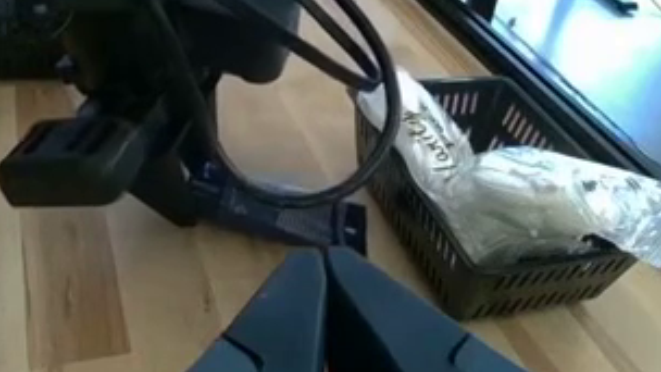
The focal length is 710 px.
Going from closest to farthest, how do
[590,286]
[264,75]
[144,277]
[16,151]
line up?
1. [16,151]
2. [264,75]
3. [144,277]
4. [590,286]

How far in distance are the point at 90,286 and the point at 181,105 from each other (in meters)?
0.102

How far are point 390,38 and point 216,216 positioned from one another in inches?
11.19

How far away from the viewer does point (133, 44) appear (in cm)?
27.5

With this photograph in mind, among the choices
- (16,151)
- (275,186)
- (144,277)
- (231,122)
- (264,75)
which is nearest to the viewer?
(16,151)

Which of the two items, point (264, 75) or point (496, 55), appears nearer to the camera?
point (264, 75)

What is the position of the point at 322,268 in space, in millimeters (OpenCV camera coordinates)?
(-1, 11, 97)

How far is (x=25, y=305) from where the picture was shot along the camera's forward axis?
0.313 m

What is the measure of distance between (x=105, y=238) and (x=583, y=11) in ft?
9.369

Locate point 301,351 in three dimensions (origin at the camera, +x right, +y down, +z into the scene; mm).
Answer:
(-3, 16, 71)

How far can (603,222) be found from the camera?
31.7 centimetres

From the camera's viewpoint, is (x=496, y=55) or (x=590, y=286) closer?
(x=590, y=286)

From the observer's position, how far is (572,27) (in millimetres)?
2751

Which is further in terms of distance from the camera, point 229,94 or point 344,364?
point 229,94

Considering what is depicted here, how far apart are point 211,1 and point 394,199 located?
6.30 inches

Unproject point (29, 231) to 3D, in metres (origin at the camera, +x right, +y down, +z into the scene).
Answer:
(-0.154, 0.023, 0.350)

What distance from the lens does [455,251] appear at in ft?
1.103

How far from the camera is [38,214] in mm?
359

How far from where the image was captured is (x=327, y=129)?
0.470 m

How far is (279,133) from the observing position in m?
0.458

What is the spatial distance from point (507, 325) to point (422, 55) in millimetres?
279

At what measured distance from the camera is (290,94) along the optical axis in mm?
497

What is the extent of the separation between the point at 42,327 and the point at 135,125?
0.351ft
